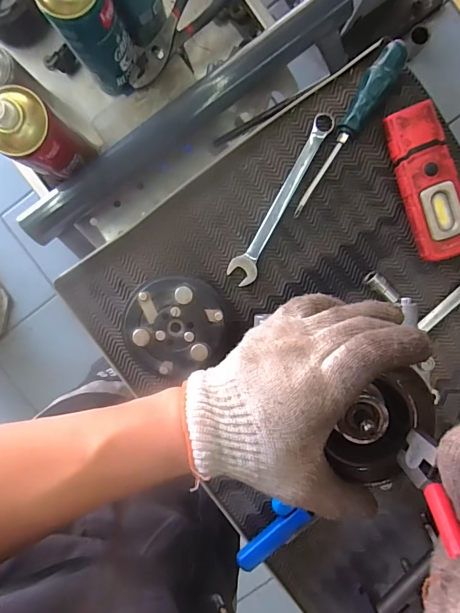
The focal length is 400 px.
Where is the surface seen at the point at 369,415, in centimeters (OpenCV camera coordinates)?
(9.8, 7.6, 27.9)

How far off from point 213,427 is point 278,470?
0.05 m

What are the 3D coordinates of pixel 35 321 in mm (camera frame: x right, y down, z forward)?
(-619, 49, 1268)

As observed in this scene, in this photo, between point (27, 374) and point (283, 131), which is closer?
point (283, 131)

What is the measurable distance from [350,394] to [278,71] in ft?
1.37

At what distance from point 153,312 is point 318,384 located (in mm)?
226

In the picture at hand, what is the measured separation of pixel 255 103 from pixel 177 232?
0.21 m

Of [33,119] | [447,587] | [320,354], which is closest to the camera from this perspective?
[447,587]

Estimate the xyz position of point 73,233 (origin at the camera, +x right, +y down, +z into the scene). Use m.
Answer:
(-0.190, -0.089, 0.483)

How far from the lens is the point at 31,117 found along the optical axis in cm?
36.2

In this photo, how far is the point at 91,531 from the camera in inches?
14.95

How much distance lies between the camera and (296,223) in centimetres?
44.1

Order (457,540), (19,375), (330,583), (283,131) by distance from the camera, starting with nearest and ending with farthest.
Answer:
(457,540) < (283,131) < (330,583) < (19,375)

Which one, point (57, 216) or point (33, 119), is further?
point (57, 216)

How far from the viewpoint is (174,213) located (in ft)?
1.45

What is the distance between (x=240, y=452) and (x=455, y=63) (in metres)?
1.35

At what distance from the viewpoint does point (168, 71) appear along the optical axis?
47.9 cm

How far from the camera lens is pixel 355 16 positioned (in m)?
1.08

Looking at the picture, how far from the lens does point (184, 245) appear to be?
1.471 ft

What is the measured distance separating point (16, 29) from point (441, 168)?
20.77 inches

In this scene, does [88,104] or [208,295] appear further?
[88,104]

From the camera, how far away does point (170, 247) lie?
449mm

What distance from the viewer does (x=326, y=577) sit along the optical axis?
1.626ft
